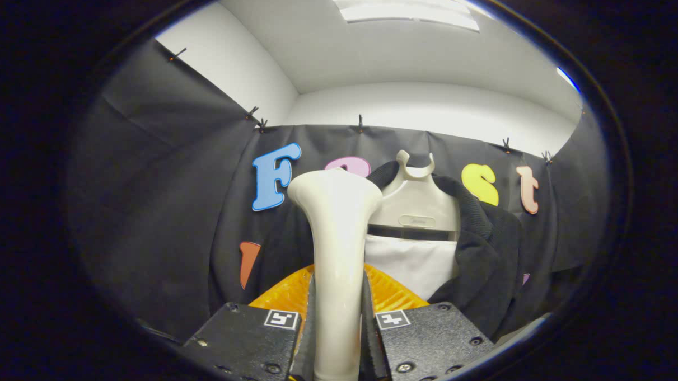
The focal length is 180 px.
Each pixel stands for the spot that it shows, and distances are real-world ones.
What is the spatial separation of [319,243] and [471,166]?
2.551ft

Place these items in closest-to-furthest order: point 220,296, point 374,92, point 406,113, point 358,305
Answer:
point 358,305 < point 220,296 < point 406,113 < point 374,92

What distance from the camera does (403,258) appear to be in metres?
0.165

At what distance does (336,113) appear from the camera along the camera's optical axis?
1.463 m

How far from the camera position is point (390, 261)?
167 mm

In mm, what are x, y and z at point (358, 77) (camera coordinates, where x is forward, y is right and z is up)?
(1567, 198, 1402)

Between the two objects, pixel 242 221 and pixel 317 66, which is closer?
pixel 242 221

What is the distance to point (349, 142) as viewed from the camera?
0.818 m

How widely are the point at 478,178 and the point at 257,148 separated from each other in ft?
3.508

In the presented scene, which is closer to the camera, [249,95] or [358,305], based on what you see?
[358,305]

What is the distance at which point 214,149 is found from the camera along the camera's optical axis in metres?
0.653

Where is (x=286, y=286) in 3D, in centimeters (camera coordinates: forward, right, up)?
(9.7, -3.4, -7.1)

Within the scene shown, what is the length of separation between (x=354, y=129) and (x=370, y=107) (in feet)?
2.349

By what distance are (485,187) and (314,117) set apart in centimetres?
149.2

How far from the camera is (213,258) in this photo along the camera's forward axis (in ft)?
1.843

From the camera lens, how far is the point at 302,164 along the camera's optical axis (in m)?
0.773

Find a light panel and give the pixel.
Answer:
[405,11]

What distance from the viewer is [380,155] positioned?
29.46 inches
